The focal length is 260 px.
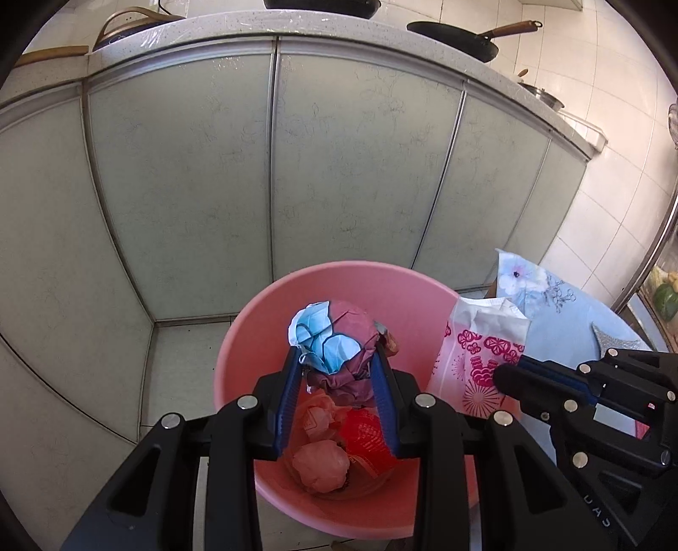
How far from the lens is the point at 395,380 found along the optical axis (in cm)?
9.0

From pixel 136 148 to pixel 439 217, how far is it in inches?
28.52

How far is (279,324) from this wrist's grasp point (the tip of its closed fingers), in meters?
0.11

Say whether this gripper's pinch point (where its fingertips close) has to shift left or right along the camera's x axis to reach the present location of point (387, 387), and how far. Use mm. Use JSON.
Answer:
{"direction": "right", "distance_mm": 18}

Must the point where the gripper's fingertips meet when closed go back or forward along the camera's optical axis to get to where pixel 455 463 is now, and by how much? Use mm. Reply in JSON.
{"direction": "back", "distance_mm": 81}

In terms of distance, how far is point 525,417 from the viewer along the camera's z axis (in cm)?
14.4

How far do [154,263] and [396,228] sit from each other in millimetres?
605

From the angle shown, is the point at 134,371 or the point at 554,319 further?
the point at 134,371

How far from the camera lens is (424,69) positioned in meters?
0.36

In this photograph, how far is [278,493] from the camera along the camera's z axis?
0.333ft

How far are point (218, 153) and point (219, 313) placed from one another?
43.9cm

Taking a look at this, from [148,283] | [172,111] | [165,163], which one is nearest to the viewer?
[172,111]

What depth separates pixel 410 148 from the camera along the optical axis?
0.49 m

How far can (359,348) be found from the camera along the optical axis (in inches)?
4.35

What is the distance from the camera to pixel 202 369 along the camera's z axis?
60.7 centimetres

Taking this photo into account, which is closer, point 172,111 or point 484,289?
point 172,111

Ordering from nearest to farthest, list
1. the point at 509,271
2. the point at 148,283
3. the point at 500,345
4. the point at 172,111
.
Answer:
the point at 500,345 → the point at 509,271 → the point at 172,111 → the point at 148,283

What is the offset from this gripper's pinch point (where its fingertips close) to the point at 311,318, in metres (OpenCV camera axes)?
(-0.012, -0.020, -0.008)

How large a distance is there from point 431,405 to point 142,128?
55.5 centimetres

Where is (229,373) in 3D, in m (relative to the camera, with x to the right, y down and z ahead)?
(-0.070, 0.056, 0.153)

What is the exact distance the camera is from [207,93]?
31.4 cm

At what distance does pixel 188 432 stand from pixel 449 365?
136mm

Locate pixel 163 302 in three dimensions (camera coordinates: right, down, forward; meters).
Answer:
(-0.473, 0.042, 0.599)

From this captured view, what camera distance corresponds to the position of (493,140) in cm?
49.9

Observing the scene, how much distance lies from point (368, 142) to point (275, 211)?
9.37 inches

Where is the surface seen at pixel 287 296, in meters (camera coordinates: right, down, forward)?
(-0.042, 0.008, 0.221)
